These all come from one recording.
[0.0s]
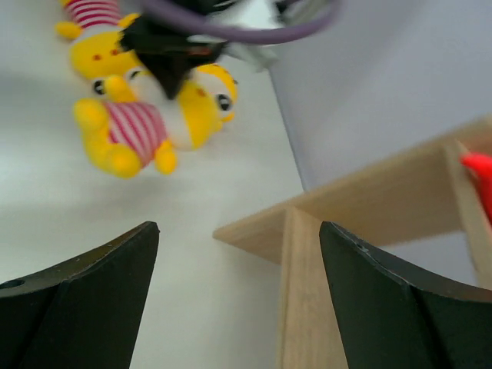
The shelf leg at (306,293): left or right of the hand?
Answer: right
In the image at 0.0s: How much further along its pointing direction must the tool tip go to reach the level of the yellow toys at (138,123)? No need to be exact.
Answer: 19 cm
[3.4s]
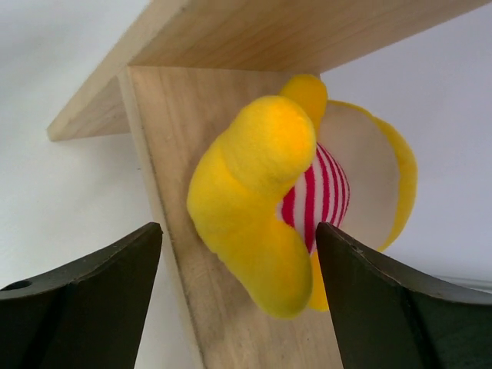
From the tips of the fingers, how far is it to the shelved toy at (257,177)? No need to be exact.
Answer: 3 cm
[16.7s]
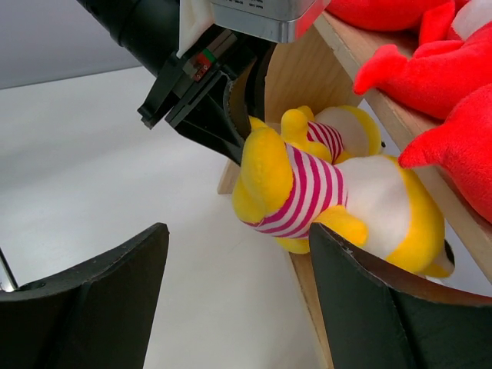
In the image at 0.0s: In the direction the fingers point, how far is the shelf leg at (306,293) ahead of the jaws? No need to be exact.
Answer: 6 cm
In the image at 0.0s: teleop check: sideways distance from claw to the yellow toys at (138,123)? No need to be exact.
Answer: 12 cm left
